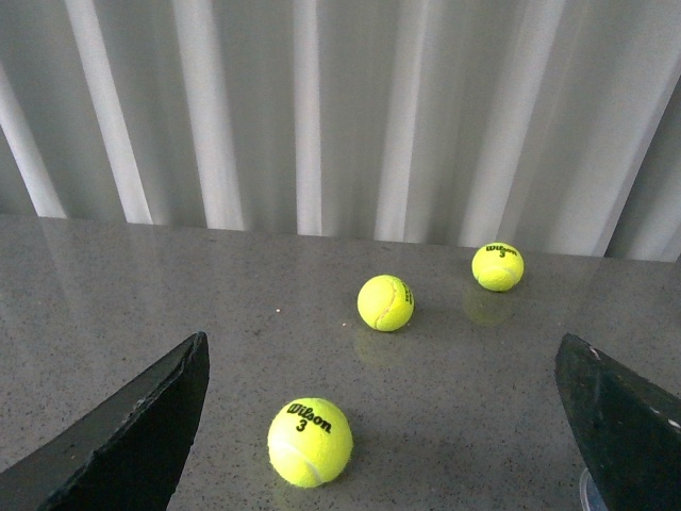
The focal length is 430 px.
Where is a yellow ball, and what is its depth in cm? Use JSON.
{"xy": [497, 261], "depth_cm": 57.8}
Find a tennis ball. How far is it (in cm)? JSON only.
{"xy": [311, 437], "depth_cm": 32.2}
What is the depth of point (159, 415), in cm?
7.6
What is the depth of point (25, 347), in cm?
46.5
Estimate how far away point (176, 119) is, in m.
0.66
